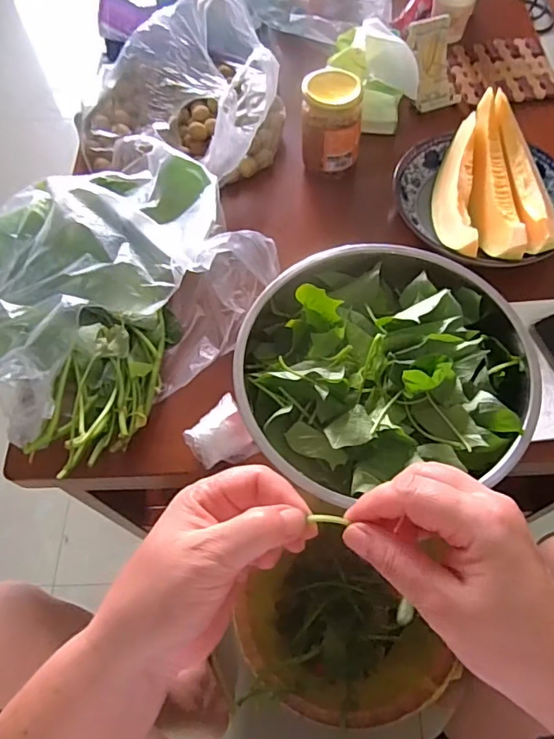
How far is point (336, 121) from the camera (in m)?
0.622
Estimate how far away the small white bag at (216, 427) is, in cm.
50.6
